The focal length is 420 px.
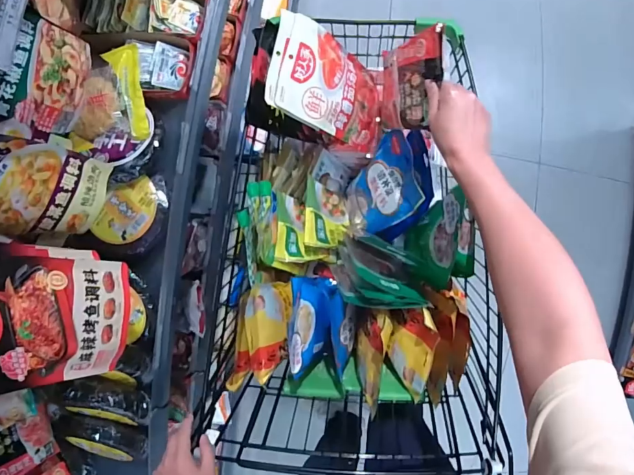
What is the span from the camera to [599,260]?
136.3 cm

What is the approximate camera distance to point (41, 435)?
634 mm

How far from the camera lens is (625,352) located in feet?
4.076

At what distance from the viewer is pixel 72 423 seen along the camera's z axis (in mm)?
741

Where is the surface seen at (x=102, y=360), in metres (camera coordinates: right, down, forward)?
(-0.316, 0.189, 0.553)

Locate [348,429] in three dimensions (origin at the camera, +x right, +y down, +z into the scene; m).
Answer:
(0.103, 0.587, 1.193)

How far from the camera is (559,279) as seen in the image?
1.056 feet

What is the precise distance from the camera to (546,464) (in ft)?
0.778

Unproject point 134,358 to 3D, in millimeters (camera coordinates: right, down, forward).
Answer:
(-363, 250, 770)

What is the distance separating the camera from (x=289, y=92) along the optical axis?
0.638m

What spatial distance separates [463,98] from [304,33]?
307 mm

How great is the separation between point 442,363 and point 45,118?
75.3 cm

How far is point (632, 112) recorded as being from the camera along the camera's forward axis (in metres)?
1.363

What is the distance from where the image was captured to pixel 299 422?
129.2 centimetres

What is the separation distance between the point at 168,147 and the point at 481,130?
0.592 metres

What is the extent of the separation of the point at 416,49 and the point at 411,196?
257 millimetres
